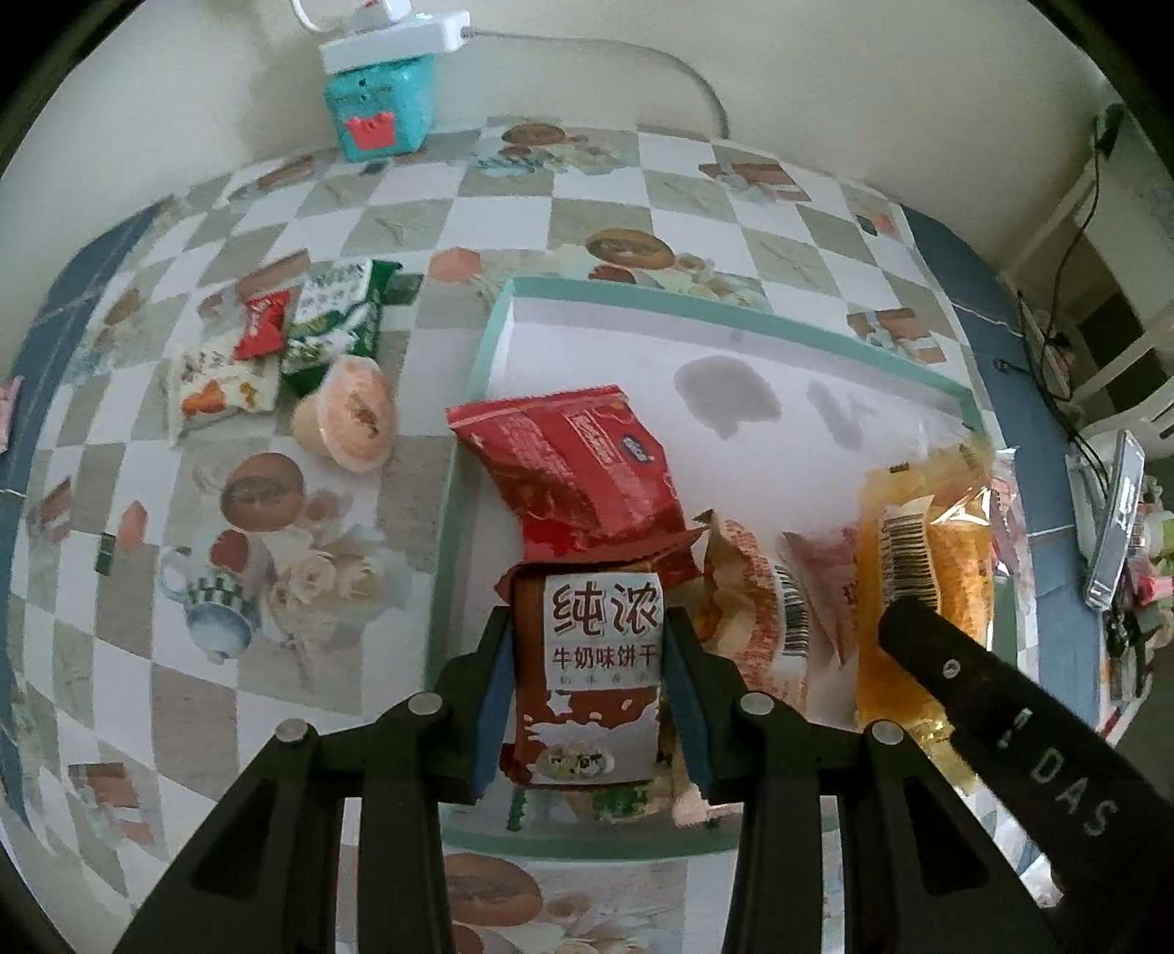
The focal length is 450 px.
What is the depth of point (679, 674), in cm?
9.4
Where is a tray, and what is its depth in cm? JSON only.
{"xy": [480, 370], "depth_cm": 17.5}
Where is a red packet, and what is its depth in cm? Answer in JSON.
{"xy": [580, 463], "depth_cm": 14.9}
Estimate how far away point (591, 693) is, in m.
0.109
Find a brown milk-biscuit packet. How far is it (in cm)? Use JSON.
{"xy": [591, 683], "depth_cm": 10.8}
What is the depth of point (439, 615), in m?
0.151
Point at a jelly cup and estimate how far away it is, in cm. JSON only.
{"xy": [349, 415], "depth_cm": 15.9}
